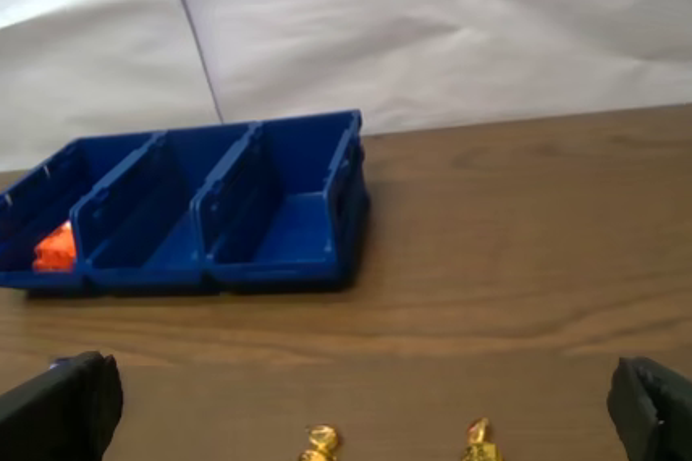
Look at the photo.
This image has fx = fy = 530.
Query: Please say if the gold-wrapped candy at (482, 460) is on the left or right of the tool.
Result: right
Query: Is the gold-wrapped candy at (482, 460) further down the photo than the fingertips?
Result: yes
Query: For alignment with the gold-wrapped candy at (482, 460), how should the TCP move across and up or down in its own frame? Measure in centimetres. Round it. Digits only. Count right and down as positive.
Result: 5, 15
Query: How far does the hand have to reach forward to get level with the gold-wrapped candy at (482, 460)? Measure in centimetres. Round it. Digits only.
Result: 8
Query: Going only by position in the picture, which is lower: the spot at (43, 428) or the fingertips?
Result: the spot at (43, 428)
